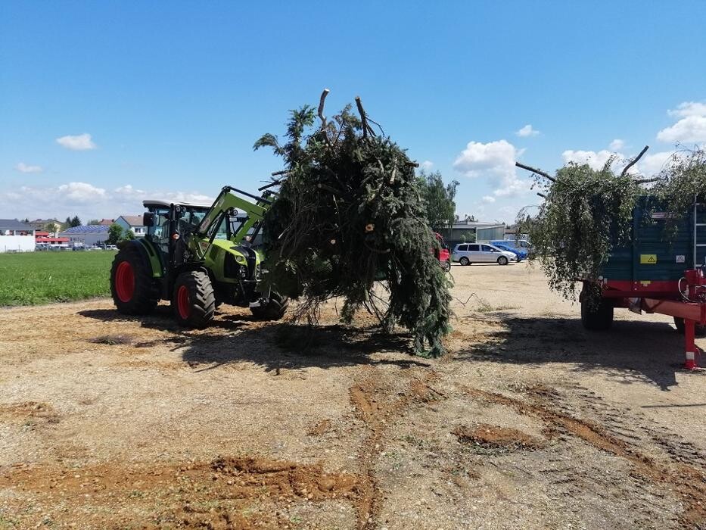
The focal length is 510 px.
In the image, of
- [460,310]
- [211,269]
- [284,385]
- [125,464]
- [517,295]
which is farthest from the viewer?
[517,295]

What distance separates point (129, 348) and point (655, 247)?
8.59 metres

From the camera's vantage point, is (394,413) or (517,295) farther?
(517,295)

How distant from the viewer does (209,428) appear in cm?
489

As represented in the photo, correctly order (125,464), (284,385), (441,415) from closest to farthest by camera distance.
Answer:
(125,464) → (441,415) → (284,385)

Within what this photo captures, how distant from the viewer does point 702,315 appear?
6695 millimetres

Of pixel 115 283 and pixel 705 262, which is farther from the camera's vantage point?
pixel 115 283

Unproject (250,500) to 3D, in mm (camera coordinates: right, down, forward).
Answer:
(-708, 1633, 3541)

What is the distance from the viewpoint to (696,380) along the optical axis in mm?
6566

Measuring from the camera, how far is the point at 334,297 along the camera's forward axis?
914 cm

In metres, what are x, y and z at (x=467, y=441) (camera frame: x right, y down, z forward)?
(1.03, 1.59, 4.61)

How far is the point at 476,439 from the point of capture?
15.3 feet

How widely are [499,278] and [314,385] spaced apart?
19295mm

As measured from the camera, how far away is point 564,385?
6402 mm

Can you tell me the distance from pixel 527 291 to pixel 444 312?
35.3ft

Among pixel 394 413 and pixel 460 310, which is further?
pixel 460 310

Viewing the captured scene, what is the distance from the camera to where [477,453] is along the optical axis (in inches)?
171

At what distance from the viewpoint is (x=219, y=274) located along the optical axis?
10367 millimetres

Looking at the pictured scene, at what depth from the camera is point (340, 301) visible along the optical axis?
13.5 meters

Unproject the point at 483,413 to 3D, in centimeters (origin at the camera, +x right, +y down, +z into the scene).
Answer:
(137, 155, 534)

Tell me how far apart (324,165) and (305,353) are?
300cm

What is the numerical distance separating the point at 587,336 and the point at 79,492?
8.70 meters

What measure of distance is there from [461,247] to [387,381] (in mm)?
32484
